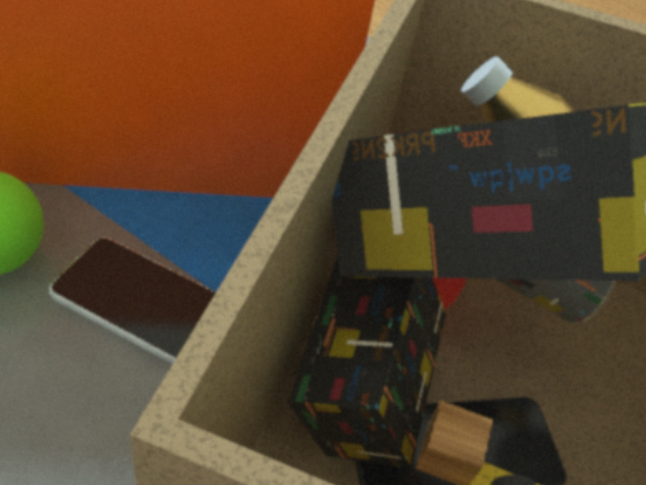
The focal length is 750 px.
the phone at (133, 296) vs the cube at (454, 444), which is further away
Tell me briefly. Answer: The phone is the farther one.
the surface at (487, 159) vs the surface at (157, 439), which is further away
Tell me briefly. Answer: The surface at (487, 159) is the farther one.
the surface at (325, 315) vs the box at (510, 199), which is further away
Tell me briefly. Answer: The surface at (325, 315) is the farther one.
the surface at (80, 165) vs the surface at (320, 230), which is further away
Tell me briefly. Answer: The surface at (80, 165) is the farther one.
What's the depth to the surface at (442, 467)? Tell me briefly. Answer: Looks like 0.452 metres.
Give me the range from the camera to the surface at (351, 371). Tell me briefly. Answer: 0.450 metres.
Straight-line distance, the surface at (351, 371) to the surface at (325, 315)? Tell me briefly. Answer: Looks like 0.049 metres.
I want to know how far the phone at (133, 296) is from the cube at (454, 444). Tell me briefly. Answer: About 0.263 metres, straight-line.
